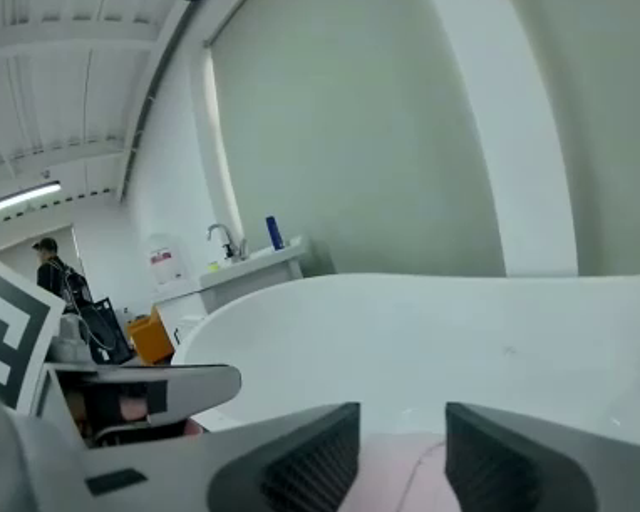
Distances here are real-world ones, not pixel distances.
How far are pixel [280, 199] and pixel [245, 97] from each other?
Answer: About 72.2 centimetres
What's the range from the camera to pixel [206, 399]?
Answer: About 16.2 centimetres
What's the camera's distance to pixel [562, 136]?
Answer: About 50.1 centimetres
